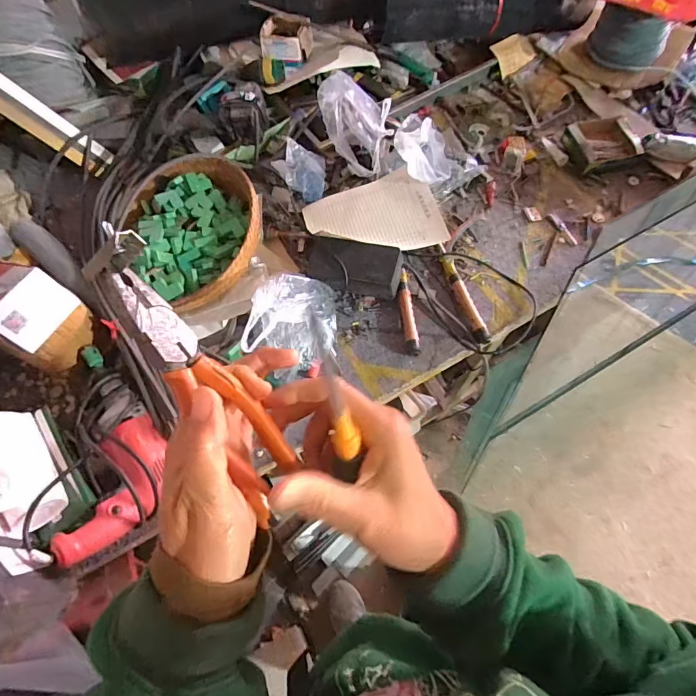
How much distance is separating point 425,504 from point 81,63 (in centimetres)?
124.0

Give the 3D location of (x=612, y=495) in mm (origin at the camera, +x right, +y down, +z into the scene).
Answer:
(831, 461, 1399)

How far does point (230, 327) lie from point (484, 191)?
1.974ft

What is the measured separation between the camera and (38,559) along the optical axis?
1.774 ft

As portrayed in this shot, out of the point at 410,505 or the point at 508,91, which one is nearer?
the point at 410,505

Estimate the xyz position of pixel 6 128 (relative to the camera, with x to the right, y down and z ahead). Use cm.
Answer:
(-76.6, -49.4, 93.9)

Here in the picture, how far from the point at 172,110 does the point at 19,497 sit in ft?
2.515

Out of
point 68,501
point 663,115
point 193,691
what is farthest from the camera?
point 663,115

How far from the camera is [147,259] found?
756 mm

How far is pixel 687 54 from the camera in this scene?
3.432ft

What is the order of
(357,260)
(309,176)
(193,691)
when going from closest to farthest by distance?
(193,691)
(357,260)
(309,176)

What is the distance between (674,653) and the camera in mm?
294

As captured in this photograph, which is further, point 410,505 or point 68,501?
point 68,501

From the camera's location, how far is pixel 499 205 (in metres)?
0.924

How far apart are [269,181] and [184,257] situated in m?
0.277

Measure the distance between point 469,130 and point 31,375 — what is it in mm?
1037

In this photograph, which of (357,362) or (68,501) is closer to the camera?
(68,501)

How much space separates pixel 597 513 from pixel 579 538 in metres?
0.100

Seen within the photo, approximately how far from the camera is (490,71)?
3.495 feet

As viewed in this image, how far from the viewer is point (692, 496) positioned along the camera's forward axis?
1.360 m

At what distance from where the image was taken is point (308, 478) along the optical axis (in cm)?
23.2

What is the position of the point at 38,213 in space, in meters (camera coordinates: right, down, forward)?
(-0.650, -0.285, 0.891)

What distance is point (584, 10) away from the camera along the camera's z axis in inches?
40.33
